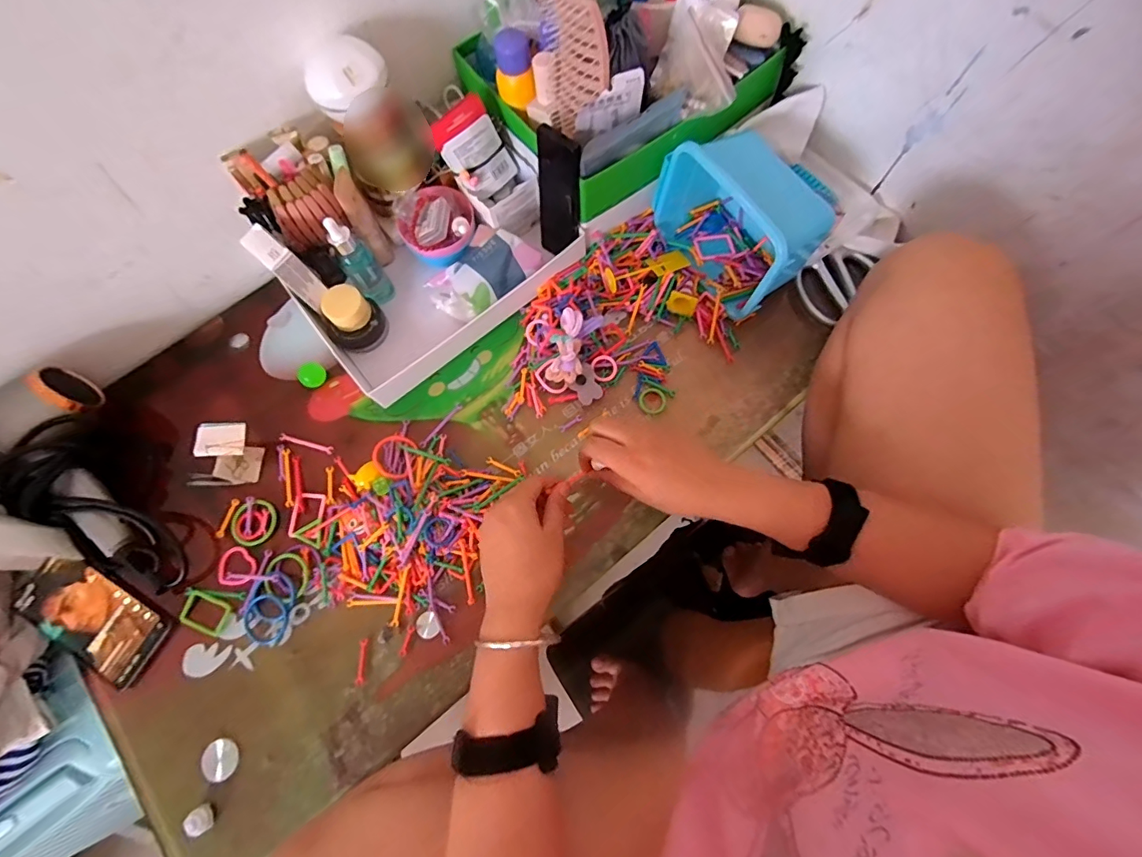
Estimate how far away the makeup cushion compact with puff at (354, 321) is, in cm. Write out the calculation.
Edge pixels: (350, 284), (350, 351)
True size across the line of sight ~ 7.7 cm
Size in the image = 351 - 284 = 67 px
Focal length ~ 490 px
Distance = focal length * true size / size in the image = 490 * 7.7 / 67 = 56.3 cm
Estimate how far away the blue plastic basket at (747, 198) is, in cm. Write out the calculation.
Edge pixels: (679, 145), (794, 277)
True size across the line of sight ~ 19.4 cm
Size in the image = sqrt((794 - 679)**2 + (277 - 145)**2) = 175 px
Distance = focal length * true size / size in the image = 490 * 19.4 / 175 = 54.3 cm
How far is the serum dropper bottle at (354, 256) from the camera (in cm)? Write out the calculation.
Edge pixels: (326, 217), (384, 304)
True size across the line of sight ~ 11.6 cm
Size in the image = sqrt((384 - 326)**2 + (304 - 217)**2) = 105 px
Distance = focal length * true size / size in the image = 490 * 11.6 / 105 = 54.1 cm
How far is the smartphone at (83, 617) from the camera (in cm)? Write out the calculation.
Edge pixels: (19, 574), (147, 667)
True size across the line of sight ~ 16.2 cm
Size in the image = sqrt((147 - 19)**2 + (667 - 574)**2) = 158 px
Distance = focal length * true size / size in the image = 490 * 16.2 / 158 = 50.2 cm
